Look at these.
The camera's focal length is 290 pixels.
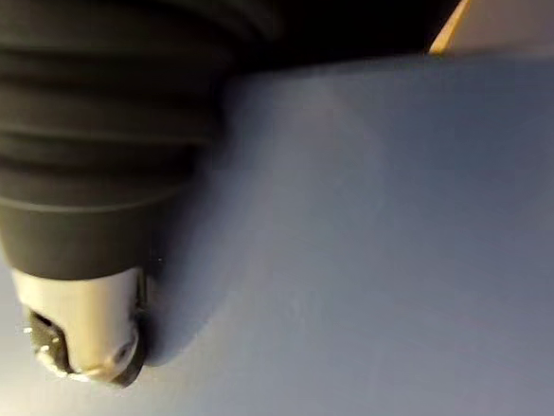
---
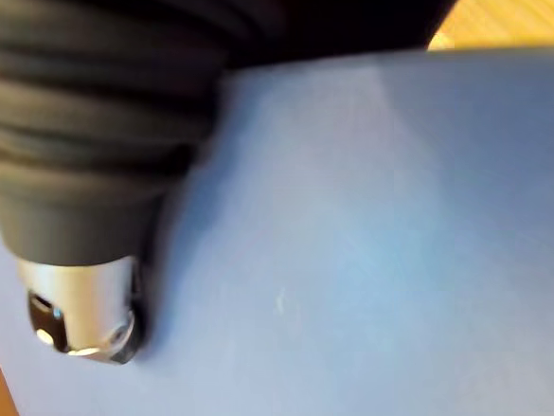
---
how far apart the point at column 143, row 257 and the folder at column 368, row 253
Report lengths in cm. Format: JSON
{"estimate_cm": 10.0}

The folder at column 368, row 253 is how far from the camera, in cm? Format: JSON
{"estimate_cm": 9.0}

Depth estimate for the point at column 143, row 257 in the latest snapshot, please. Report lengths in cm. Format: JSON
{"estimate_cm": 13.0}

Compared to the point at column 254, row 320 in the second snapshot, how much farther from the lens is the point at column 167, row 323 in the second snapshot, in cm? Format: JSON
{"estimate_cm": 3.6}

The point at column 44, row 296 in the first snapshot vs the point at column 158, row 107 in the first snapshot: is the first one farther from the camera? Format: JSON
{"estimate": true}

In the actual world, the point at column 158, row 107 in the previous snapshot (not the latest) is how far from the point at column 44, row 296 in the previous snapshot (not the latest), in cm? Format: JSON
{"estimate_cm": 8.5}

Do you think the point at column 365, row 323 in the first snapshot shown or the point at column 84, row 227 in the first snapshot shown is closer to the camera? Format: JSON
{"estimate": "point at column 84, row 227 in the first snapshot shown"}

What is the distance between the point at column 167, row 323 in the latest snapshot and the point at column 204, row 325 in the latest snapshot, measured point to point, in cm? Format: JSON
{"estimate_cm": 5.9}

